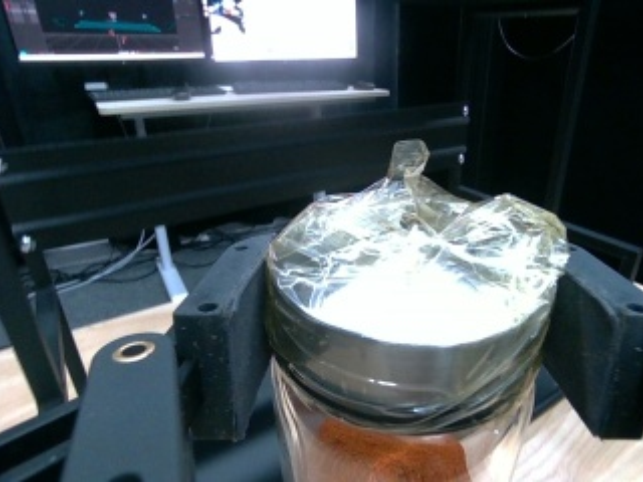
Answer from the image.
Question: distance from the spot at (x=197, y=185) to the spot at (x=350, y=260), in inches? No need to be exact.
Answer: 9 inches.

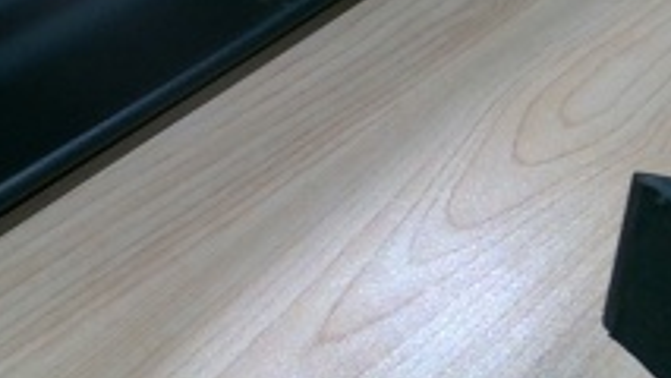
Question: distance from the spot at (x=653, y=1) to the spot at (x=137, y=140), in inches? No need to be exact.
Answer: 7 inches.

